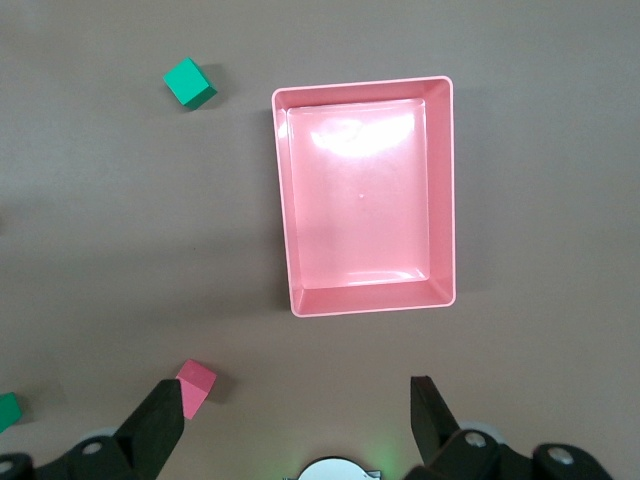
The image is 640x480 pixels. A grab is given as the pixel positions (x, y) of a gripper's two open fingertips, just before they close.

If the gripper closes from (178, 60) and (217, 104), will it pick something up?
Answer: Yes

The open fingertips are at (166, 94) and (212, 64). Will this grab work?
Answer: Yes

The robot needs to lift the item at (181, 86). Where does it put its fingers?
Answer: [[175, 100], [211, 71]]

